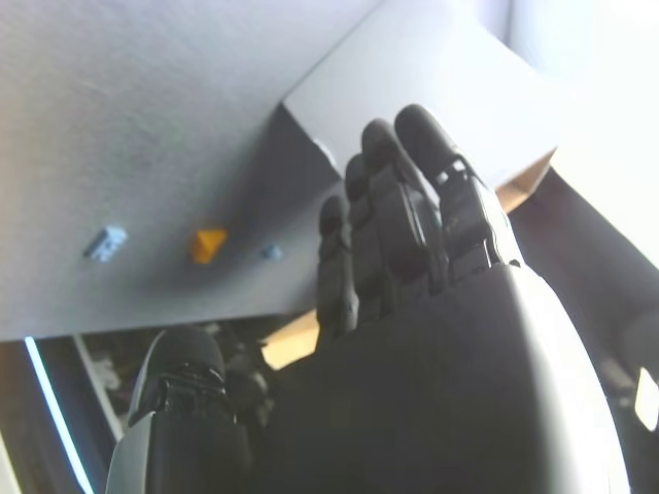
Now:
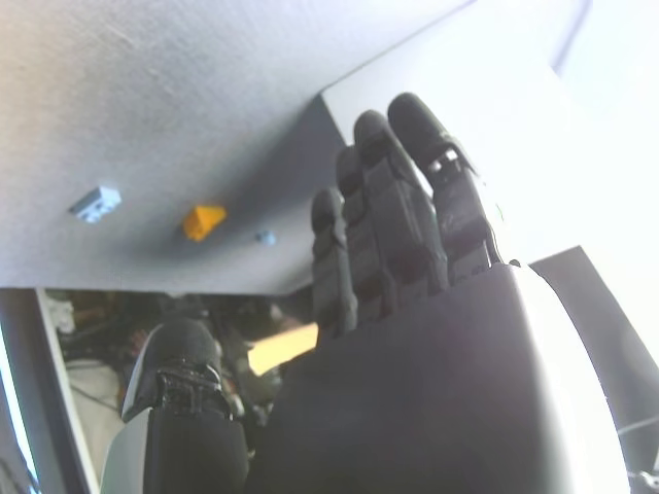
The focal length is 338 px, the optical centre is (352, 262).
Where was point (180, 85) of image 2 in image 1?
[154, 120]
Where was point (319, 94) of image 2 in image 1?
[281, 102]
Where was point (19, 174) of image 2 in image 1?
[34, 227]
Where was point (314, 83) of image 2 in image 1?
[274, 93]
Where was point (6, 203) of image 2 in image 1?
[29, 256]
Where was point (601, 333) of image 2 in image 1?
[622, 280]
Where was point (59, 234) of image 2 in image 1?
[80, 278]
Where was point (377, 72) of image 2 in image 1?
[327, 71]
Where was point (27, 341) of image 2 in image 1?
[74, 391]
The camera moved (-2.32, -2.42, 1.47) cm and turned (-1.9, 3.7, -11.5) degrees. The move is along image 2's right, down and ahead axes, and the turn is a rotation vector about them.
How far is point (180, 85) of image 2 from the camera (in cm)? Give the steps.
Same point in image 1: (154, 120)
Lens distortion: small
Corrected for the turn = (154, 120) rotated by (1.9, -3.7, 11.5) degrees = (156, 60)
Disparity in y = 60 − 85 = -25 px
Pixels from centre = 60 − 262 = -202 px
Depth = (focal length × move down − pixels from centre × move ahead) ÷ disparity = (338 × (-2.42) − (-202) × 1.47) ÷ (-25) = (-817.96 − (-296.94)) ÷ (-25) = -521.02 ÷ (-25) = 20.8 cm
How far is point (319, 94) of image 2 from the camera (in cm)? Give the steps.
Same point in image 1: (281, 102)
Lens distortion: small
Corrected for the turn = (281, 102) rotated by (1.9, -3.7, 11.5) degrees = (292, 72)
Disparity in x = 292 − 319 = -27 px
Pixels from centre = 292 − 352 = -60 px
Depth = (focal length × move right − pixels from centre × move ahead) ÷ disparity = (338 × (-2.32) − (-60) × 1.47) ÷ (-27) = (-784.16 − (-88.2)) ÷ (-27) = -695.96 ÷ (-27) = 25.8 cm
